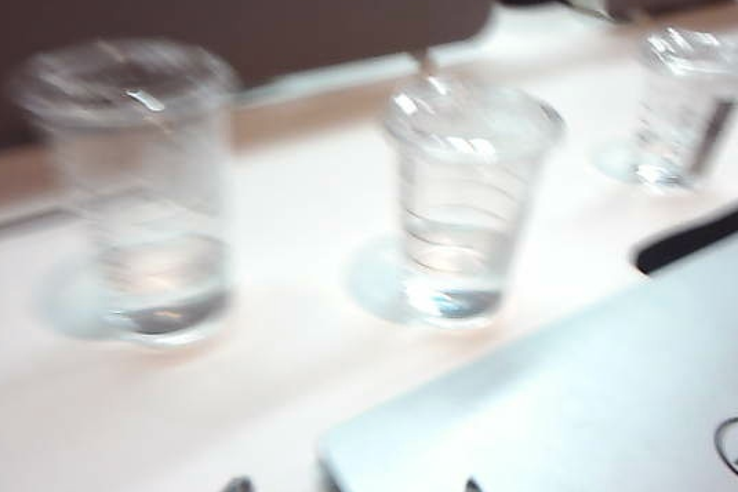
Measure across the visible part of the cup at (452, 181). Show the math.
Real size ≈ 14.2 cm
Edge pixels: (407, 304), (487, 86)
Size in pixels = √((487 − 407)² + (304 − 86)²) = 232 px
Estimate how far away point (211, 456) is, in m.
0.296
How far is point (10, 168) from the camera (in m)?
0.538
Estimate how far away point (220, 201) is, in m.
0.341
